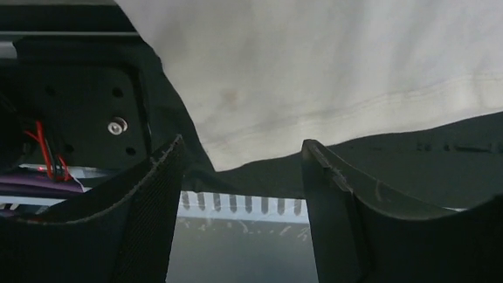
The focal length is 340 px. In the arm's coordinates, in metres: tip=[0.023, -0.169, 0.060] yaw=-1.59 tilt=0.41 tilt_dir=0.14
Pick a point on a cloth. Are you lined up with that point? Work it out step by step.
Cloth: pixel (332, 19)
Spot straight below the gripper: (251, 98)
Error right in the image ≈ 0.040 m
Error up in the image ≈ 0.045 m
Image right, in the arm's axes = (cos(yaw), sin(yaw)) = (cos(-1.59), sin(-1.59)) = (-0.019, -1.000)
Image up, in the arm's axes = (-sin(yaw), cos(yaw)) = (1.000, -0.019)
Move = error right × image right + error up × image up = 0.040 × (-0.019, -1.000) + 0.045 × (1.000, -0.019) = (0.044, -0.041) m
Target = tip + move = (0.023, -0.169) + (0.044, -0.041) = (0.067, -0.210) m
Distance to move = √(0.044² + (-0.041)²) = 0.060 m
Lined up (within 0.02 m)? 0.060 ≥ 0.02, so no
